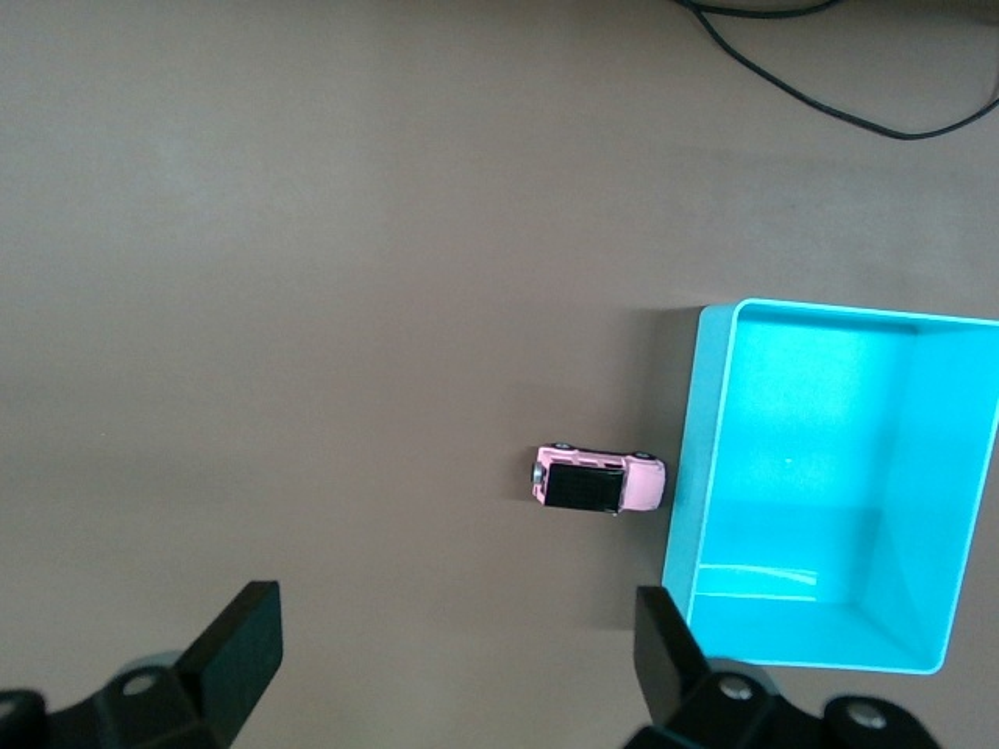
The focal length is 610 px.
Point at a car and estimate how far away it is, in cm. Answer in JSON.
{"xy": [570, 476], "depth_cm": 55.3}
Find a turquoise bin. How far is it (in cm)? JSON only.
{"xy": [840, 425], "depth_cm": 60.1}
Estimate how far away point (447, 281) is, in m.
0.56
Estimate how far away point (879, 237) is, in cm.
57.1
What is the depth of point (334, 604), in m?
0.61
